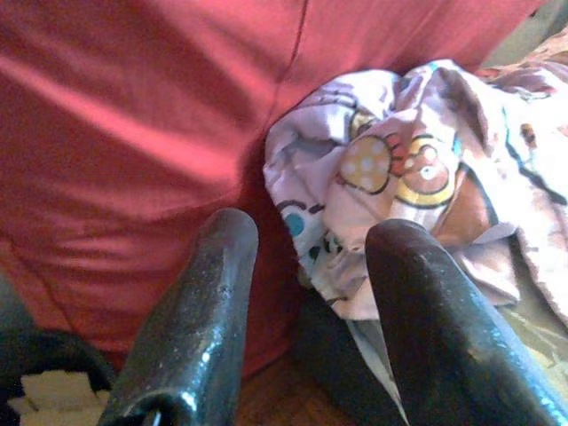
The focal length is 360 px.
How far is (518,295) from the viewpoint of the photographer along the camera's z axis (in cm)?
33.9

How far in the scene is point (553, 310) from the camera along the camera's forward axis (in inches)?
13.11

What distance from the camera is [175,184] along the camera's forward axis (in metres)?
0.335

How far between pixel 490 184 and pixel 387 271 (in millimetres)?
305

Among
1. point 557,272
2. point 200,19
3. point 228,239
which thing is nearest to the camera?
point 228,239

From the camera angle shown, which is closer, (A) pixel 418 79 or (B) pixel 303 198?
(B) pixel 303 198

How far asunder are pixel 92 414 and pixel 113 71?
440 millimetres

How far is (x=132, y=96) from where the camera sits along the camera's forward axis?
245mm

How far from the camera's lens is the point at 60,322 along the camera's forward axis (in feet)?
1.296

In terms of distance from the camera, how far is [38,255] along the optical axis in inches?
12.47

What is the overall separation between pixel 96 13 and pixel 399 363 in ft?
0.729

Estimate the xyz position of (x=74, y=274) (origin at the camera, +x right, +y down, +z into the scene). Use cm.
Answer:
(-20.3, 6.0, 34.8)

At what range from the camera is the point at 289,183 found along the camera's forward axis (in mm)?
411

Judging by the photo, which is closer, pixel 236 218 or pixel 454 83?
pixel 236 218

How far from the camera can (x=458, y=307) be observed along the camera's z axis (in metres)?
0.061

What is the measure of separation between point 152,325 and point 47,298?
38.0 cm

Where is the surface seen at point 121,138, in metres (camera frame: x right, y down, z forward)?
(-0.118, -0.056, 0.261)

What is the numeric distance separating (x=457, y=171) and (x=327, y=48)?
0.180 meters

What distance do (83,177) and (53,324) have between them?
0.724ft

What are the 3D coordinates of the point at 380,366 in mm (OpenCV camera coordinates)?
(124, 192, 444)

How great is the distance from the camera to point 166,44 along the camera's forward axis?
22.9cm

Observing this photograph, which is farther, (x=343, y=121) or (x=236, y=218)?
(x=343, y=121)

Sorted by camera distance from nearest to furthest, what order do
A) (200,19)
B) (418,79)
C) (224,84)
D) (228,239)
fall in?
1. (228,239)
2. (200,19)
3. (224,84)
4. (418,79)
